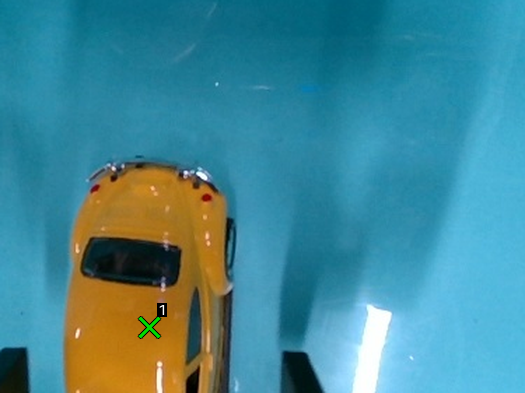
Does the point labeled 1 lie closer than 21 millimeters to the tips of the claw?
no
